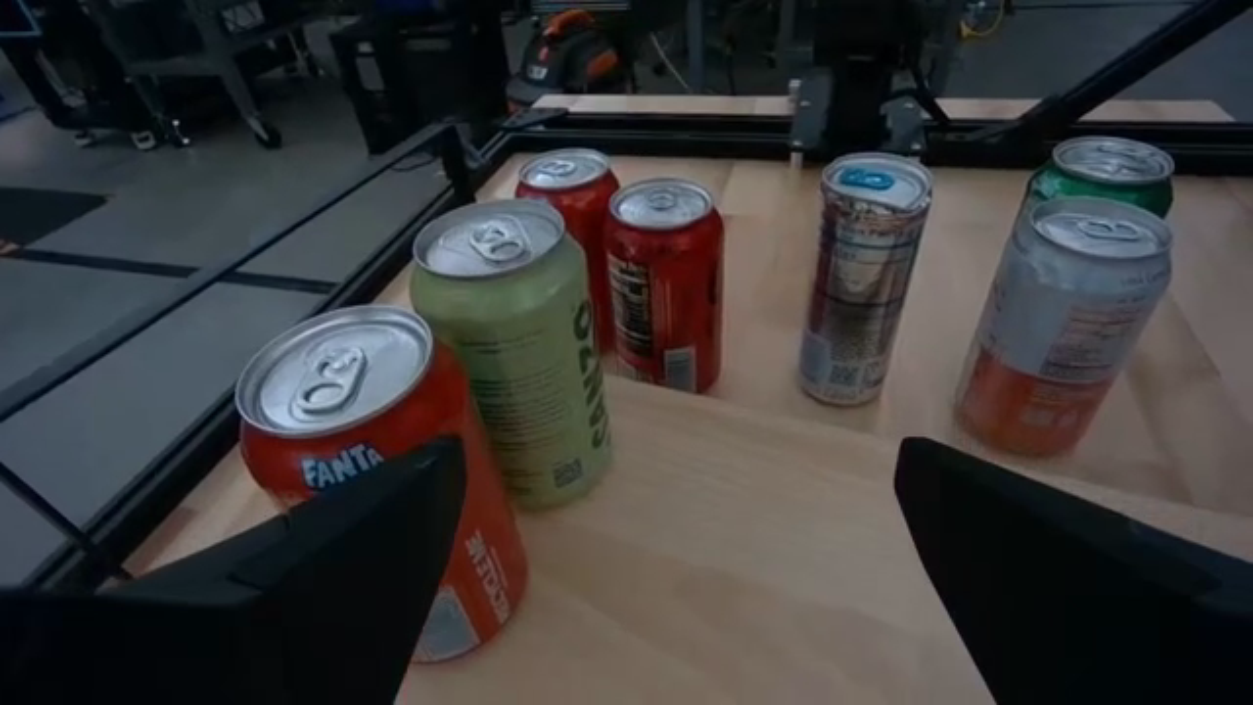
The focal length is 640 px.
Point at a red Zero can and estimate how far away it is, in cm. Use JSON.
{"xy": [662, 232], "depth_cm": 31.5}
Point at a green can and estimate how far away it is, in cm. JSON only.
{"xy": [498, 286], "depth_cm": 21.3}
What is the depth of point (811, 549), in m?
0.26
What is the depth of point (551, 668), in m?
0.23
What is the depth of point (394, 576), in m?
0.08
